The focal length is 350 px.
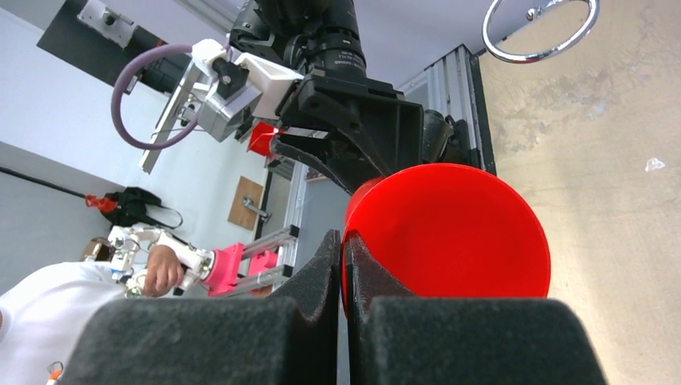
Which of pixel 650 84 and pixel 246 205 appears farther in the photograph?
pixel 246 205

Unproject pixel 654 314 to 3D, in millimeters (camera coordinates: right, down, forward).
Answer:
(305, 116, 342)

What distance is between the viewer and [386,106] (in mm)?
274

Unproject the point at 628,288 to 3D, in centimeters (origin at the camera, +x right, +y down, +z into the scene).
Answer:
(29.8, 9.6, 36.5)

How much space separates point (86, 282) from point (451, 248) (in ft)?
3.781

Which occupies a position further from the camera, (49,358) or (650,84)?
(49,358)

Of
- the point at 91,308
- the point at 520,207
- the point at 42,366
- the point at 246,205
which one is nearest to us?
the point at 520,207

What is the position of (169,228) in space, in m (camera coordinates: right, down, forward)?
(-1.266, 0.213, 2.466)

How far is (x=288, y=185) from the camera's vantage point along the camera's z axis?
292.4 cm

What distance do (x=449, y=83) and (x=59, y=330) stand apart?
1.114 m

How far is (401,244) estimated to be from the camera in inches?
6.13

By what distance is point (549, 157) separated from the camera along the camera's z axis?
48.7 cm

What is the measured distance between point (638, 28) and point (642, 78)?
0.083 metres

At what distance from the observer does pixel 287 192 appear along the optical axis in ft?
9.474

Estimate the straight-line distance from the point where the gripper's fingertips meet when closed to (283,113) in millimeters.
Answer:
157

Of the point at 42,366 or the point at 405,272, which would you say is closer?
the point at 405,272

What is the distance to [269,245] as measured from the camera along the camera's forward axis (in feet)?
3.219

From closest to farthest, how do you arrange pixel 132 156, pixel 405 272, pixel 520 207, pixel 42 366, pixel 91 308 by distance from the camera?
pixel 520 207, pixel 405 272, pixel 42 366, pixel 91 308, pixel 132 156

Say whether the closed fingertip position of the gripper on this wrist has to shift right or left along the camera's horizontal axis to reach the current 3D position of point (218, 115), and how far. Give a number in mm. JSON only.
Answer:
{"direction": "left", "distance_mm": 90}

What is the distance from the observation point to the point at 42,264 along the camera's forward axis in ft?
6.864

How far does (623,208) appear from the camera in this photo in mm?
396

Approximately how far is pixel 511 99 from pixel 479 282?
52.0 centimetres

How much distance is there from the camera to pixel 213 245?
2662 millimetres

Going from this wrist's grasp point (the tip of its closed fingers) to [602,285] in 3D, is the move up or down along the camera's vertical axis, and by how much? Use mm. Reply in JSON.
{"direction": "down", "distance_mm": 82}

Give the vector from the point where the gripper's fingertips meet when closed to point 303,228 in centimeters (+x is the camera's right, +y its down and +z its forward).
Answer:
(-11.3, 6.5, 75.9)

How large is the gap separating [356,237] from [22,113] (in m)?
2.795

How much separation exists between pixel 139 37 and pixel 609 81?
3.880 feet
